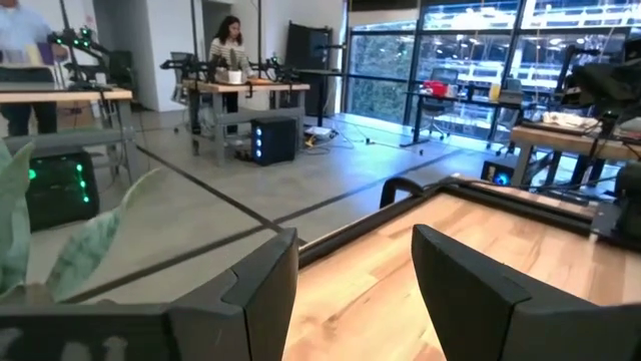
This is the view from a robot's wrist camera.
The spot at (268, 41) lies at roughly four hundred forty-one centimetres from the camera.
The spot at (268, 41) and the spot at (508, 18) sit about three hundred twelve centimetres from each other.
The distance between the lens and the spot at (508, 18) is four hundred ten centimetres.
